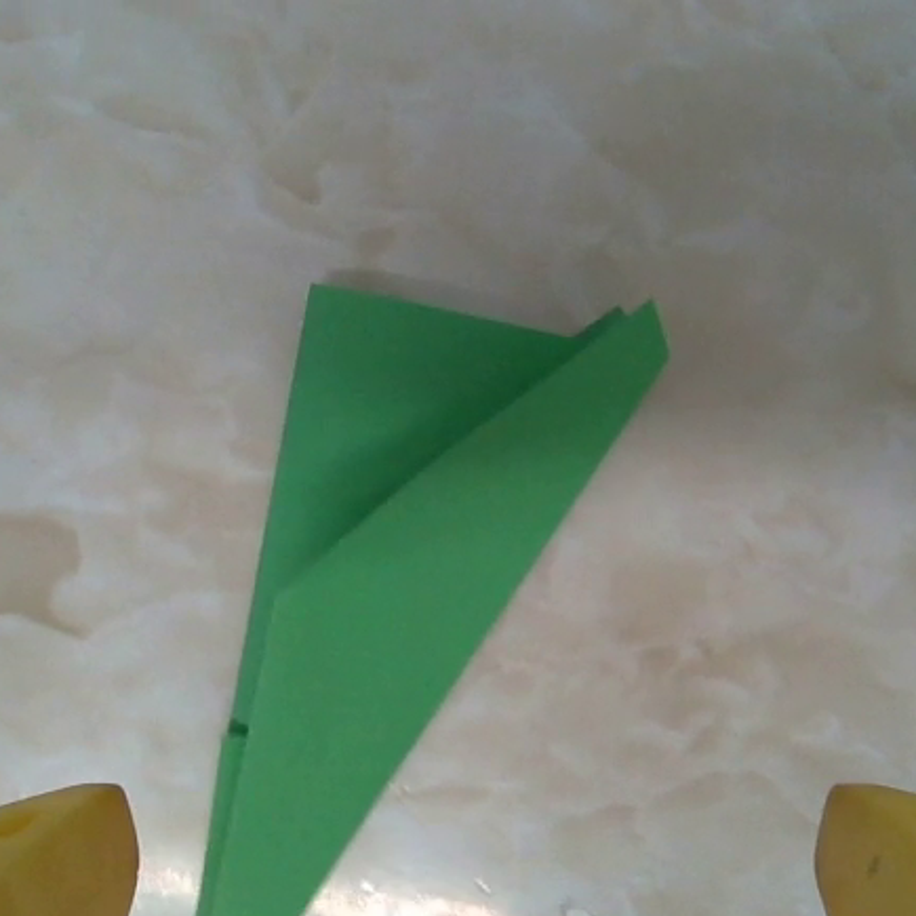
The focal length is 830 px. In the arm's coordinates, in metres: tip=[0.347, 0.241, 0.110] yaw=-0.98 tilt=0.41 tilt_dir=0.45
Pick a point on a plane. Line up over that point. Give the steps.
Plane: at (401, 611)
Where the gripper would land: (450, 657)
Offset right in the picture ≈ -0.010 m
Offset up in the picture ≈ 0.012 m
Picture right, in the arm's axes = (cos(yaw), sin(yaw)) = (cos(-0.98), sin(-0.98)) = (0.557, -0.830)
Picture up, in the arm's axes = (-sin(yaw), cos(yaw)) = (0.830, 0.557)
Move = offset right × picture right + offset up × picture up = -0.010 × (0.557, -0.830) + 0.012 × (0.830, 0.557) = (0.004, 0.015) m
New position = tip + move = (0.347, 0.241) + (0.004, 0.015) = (0.351, 0.256) m
Length of the move = √(0.004² + 0.015²) = 0.016 m
Lined up before moving (within 0.02 m)? 0.016 < 0.02, so yes
